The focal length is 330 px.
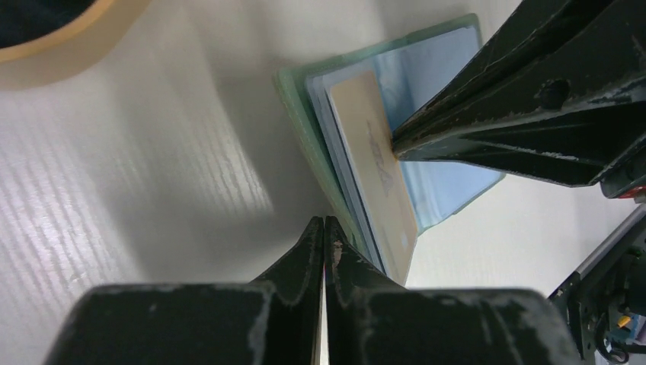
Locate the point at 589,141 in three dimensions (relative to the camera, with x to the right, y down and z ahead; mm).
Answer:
(91, -15, 113)

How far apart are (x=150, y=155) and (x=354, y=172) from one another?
7.3cm

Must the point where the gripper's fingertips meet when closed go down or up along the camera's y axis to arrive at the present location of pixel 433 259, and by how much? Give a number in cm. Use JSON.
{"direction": "down", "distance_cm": 2.7}

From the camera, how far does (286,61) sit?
0.457ft

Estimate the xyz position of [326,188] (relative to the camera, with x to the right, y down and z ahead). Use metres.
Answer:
(-0.001, 0.002, 0.115)

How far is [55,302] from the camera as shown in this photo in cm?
10.6

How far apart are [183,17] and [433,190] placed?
0.140 m

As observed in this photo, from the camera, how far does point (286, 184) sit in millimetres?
142

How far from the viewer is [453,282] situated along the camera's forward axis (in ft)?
0.684

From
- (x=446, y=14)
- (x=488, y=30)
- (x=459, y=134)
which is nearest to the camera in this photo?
(x=459, y=134)

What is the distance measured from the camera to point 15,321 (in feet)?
0.335

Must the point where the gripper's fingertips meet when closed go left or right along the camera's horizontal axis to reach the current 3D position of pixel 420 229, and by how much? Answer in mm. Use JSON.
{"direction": "right", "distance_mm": 52}

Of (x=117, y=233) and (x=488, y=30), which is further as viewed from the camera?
(x=488, y=30)

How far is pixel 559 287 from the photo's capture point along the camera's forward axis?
28.4cm

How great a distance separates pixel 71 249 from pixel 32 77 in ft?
0.179

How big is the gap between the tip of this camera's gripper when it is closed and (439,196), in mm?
71

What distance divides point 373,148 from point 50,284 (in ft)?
0.395

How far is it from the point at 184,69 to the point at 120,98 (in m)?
0.024

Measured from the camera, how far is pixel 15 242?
10.0 cm

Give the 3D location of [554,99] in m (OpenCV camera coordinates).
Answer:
(0.062, -0.023, 0.090)

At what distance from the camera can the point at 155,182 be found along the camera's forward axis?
11.8 cm

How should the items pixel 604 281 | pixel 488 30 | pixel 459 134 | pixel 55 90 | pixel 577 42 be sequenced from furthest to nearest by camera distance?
pixel 604 281 → pixel 488 30 → pixel 459 134 → pixel 55 90 → pixel 577 42

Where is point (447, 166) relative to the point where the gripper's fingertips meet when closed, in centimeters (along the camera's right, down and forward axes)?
(6.8, -2.8, 3.3)

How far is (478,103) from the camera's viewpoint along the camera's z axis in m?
0.112

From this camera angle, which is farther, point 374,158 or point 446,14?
point 446,14

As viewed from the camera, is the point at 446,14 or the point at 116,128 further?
the point at 446,14

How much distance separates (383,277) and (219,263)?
7.8 cm
